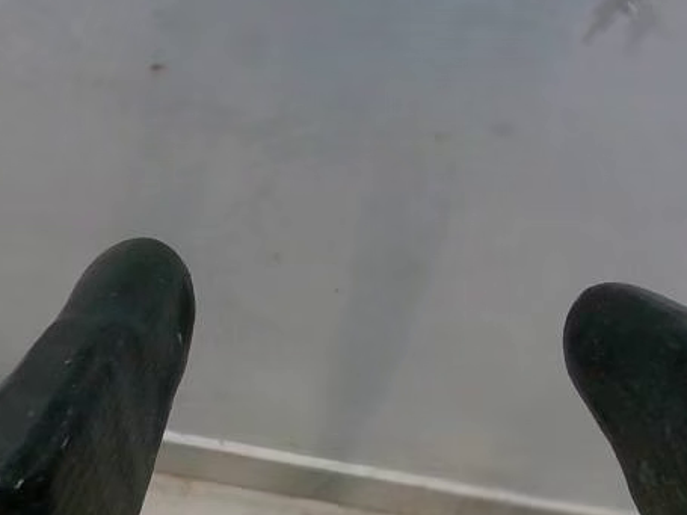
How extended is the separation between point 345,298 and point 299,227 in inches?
4.63

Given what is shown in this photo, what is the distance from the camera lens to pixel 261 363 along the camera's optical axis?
2.905ft

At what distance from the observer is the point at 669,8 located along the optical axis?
26.15 inches

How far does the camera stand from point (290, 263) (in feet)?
2.70

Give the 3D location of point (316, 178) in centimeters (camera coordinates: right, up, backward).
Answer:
(-3.4, 10.0, -78.7)

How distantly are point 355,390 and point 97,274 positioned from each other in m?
0.85

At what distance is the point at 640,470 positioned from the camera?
82 mm

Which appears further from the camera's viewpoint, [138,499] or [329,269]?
[329,269]

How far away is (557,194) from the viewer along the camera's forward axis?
0.78 meters

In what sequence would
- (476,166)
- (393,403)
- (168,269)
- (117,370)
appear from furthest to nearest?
(393,403)
(476,166)
(168,269)
(117,370)

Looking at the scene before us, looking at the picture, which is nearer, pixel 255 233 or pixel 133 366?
pixel 133 366

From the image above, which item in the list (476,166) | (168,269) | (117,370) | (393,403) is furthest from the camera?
(393,403)

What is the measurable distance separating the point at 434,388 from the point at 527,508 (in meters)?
0.30

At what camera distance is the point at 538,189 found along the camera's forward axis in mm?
782

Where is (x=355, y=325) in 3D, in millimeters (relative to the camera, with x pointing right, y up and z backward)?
(18, -95, -861)

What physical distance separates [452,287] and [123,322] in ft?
2.57

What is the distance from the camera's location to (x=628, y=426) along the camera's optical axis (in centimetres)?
8.5

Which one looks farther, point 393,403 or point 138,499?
point 393,403

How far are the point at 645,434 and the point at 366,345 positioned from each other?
2.625 ft

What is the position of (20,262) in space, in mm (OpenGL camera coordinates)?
(-431, -6, -821)

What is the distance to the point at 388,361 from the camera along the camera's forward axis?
887mm

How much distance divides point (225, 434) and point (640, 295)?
0.93 meters

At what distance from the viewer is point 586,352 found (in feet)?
0.32
